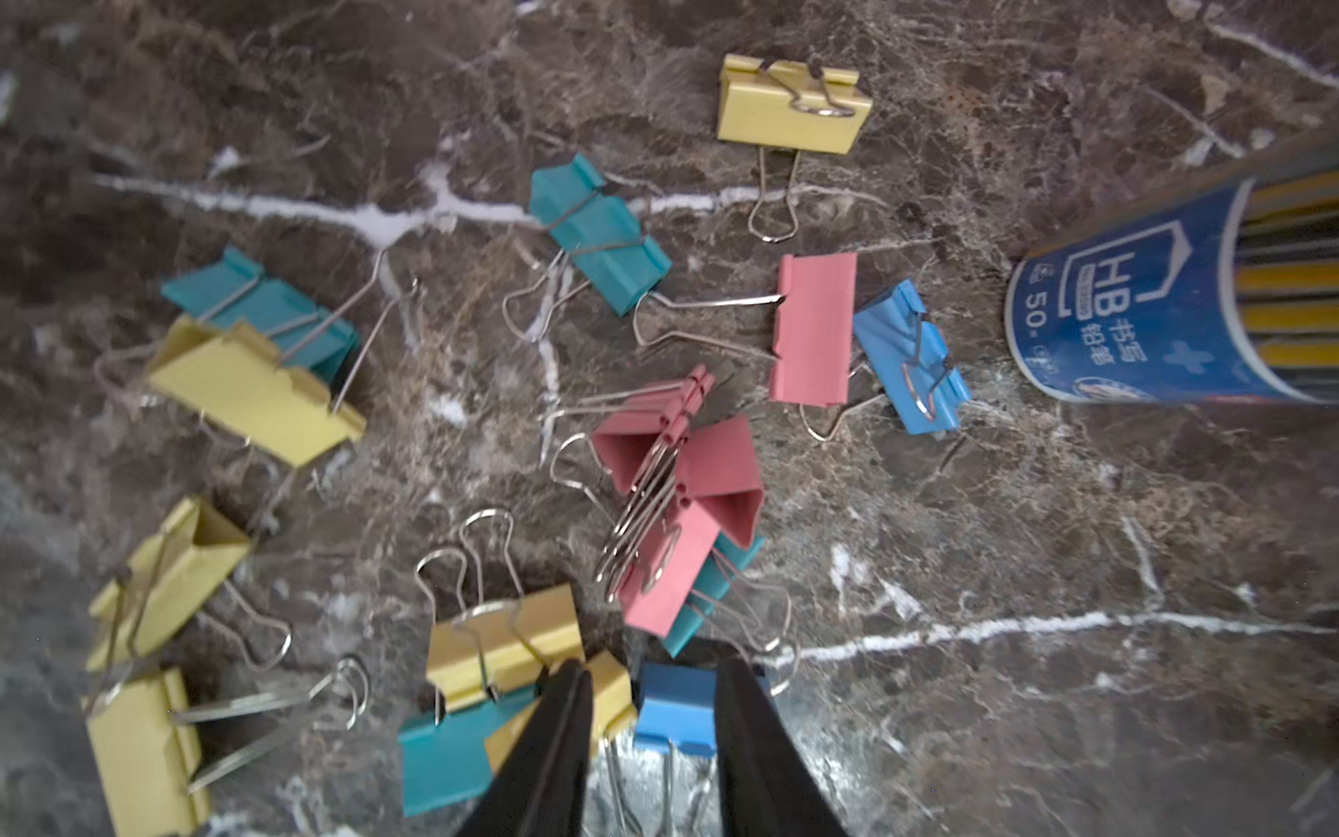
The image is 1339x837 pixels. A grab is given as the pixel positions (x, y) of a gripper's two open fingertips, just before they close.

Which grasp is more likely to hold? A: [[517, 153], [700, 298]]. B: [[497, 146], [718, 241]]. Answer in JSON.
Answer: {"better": "A", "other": "slips"}

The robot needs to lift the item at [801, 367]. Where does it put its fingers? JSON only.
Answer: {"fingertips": [[505, 199], [693, 285]]}

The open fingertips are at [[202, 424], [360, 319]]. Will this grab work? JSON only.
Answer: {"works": true}

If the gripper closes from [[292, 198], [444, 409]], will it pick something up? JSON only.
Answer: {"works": false, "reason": "misses"}

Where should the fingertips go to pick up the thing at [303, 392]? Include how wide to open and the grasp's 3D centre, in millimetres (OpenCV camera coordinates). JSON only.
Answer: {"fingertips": [[197, 239], [347, 477]], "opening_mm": 85, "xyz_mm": [-124, -18, 153]}

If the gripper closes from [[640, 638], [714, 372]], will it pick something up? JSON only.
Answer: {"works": true}

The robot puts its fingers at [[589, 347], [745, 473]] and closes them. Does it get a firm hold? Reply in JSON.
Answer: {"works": false, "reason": "slips"}

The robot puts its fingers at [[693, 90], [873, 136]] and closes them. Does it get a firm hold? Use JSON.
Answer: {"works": true}

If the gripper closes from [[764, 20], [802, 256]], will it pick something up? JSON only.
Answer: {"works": false, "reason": "slips"}

